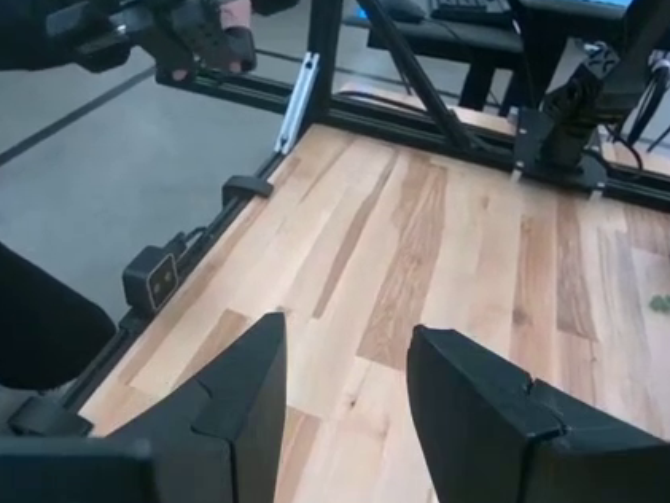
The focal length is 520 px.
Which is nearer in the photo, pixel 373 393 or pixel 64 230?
pixel 373 393

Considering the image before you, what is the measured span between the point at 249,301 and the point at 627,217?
523mm

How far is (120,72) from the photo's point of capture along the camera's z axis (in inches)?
111.82

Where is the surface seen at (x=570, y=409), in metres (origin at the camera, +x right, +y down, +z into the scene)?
(0.030, 0.020, 0.068)

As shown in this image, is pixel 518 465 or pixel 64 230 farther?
pixel 64 230

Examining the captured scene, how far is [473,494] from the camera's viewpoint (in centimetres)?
7.6

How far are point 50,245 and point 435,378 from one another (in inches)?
75.57

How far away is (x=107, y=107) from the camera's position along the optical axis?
252.4 centimetres

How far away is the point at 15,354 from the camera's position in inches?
31.80

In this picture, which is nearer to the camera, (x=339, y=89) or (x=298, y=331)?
(x=298, y=331)

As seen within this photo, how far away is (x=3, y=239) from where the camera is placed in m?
1.72

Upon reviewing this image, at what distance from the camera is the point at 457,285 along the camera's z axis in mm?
565

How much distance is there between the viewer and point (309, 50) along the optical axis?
2.421 ft

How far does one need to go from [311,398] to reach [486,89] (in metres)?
0.96

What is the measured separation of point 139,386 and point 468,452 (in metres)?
0.40

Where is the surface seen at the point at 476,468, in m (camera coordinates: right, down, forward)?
(0.020, 0.031, 0.075)

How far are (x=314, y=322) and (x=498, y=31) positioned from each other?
0.83 m

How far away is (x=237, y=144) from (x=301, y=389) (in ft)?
6.82

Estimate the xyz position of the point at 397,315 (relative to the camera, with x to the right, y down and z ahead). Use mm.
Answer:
(60, 64, 520)

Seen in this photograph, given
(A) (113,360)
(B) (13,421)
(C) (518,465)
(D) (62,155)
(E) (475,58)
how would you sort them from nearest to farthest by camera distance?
(C) (518,465) → (B) (13,421) → (A) (113,360) → (E) (475,58) → (D) (62,155)

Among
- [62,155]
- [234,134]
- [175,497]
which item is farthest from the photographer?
[234,134]

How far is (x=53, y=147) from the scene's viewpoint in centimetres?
218.8

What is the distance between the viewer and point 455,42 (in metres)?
1.02
